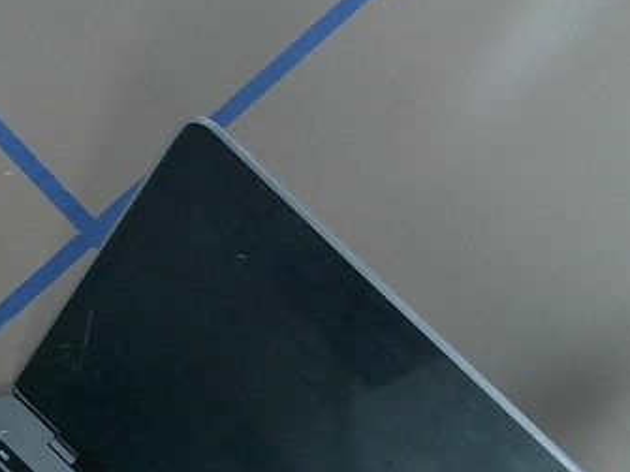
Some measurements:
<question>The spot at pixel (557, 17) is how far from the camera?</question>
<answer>510 mm</answer>
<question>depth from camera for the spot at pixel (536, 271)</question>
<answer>479 mm</answer>
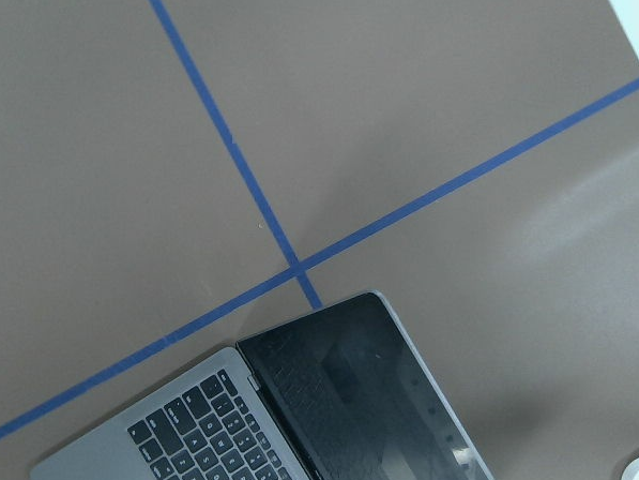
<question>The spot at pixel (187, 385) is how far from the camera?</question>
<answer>450 mm</answer>
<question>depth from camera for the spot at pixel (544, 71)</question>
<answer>494 mm</answer>
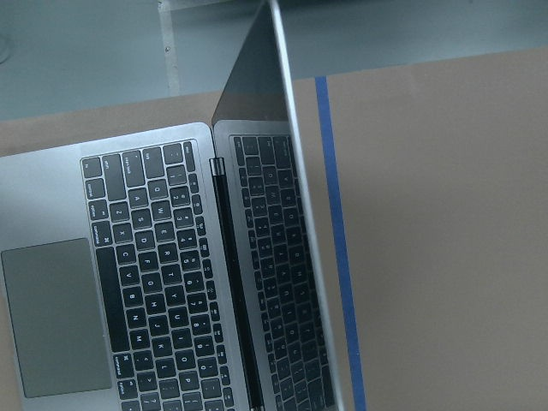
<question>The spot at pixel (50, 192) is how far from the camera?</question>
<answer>353 mm</answer>
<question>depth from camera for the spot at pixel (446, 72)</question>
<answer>344 mm</answer>
